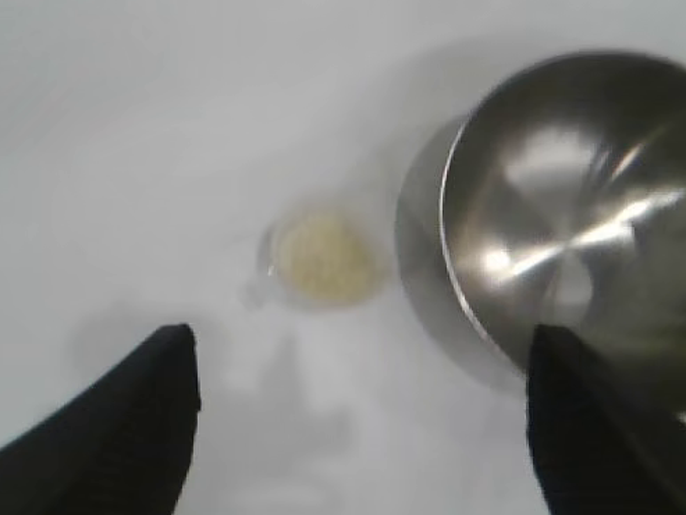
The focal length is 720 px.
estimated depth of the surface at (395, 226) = 0.476 m
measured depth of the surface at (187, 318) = 0.452 m
